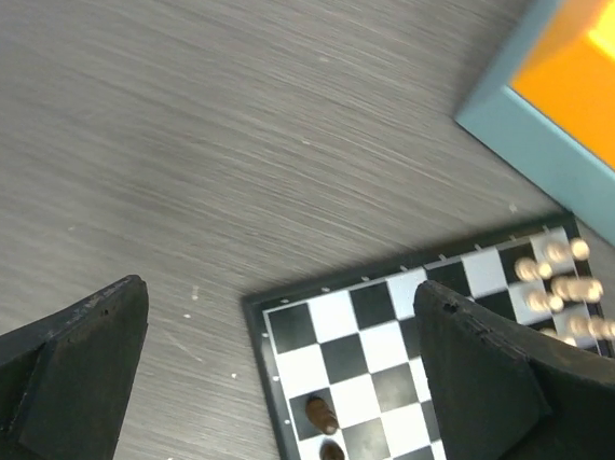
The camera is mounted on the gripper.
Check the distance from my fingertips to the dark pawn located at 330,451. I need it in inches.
About 8.9 in.
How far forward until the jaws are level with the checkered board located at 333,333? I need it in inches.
About 3.2 in.
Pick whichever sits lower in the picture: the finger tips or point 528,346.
Point 528,346.
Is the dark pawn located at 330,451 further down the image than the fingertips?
Yes.
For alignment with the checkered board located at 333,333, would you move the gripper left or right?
Right.
